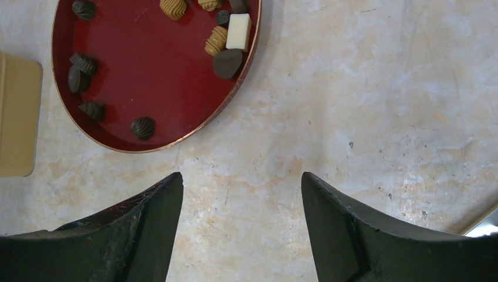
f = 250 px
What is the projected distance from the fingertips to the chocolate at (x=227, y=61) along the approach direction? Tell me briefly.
Still 15.3 cm.

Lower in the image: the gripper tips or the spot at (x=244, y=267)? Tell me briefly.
The spot at (x=244, y=267) is lower in the image.

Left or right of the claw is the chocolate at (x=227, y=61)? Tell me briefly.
My answer: left.

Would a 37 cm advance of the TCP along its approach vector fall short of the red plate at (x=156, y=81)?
No.

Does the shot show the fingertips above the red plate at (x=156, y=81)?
No.

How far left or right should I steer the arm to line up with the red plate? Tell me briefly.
Probably 11.1 cm to the left.

